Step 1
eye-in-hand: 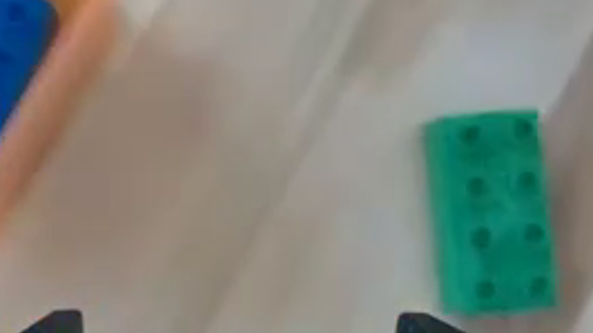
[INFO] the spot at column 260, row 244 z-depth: 249 millimeters
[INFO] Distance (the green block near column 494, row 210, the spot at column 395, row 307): 46 millimeters
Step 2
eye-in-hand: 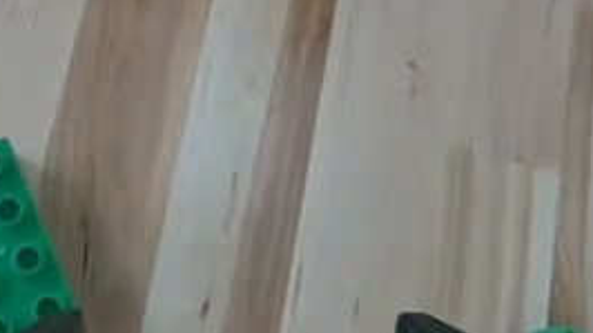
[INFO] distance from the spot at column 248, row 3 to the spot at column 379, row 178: 78 millimeters
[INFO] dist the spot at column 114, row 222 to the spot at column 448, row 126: 121 millimeters
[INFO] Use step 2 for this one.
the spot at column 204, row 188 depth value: 242 millimeters
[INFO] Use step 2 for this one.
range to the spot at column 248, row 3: 264 millimeters
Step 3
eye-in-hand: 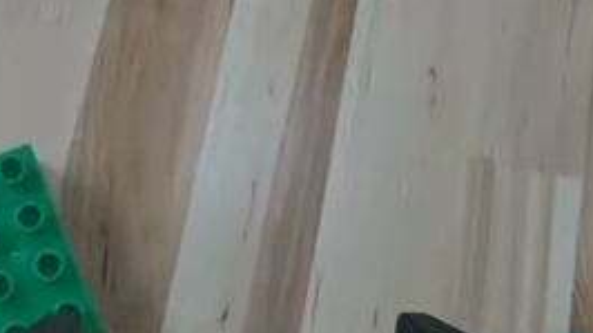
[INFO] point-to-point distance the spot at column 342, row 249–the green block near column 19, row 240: 105 millimeters
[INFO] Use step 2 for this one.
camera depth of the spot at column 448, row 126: 265 millimeters
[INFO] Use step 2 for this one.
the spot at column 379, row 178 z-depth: 255 millimeters
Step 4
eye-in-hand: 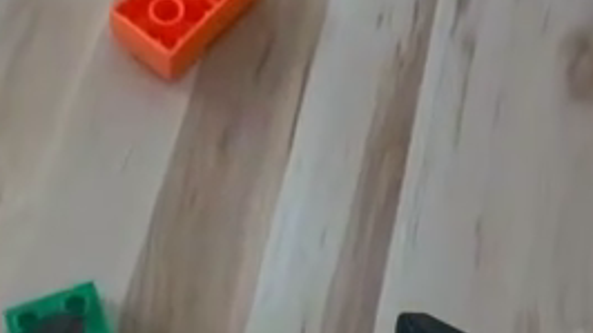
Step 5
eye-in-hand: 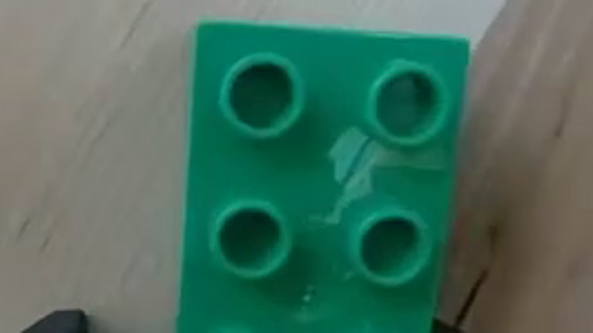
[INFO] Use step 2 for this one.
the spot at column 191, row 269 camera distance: 233 millimeters
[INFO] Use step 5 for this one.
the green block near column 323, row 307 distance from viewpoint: 83 millimeters
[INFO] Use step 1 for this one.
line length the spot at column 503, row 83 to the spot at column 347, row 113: 54 millimeters
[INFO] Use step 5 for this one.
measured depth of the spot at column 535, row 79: 104 millimeters
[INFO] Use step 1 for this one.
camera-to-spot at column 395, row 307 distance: 253 millimeters
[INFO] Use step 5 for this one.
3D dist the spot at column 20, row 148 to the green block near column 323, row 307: 46 millimeters
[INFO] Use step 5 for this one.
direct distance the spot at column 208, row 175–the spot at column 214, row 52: 13 millimeters
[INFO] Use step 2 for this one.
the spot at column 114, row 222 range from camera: 232 millimeters
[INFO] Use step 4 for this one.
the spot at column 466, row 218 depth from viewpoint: 281 millimeters
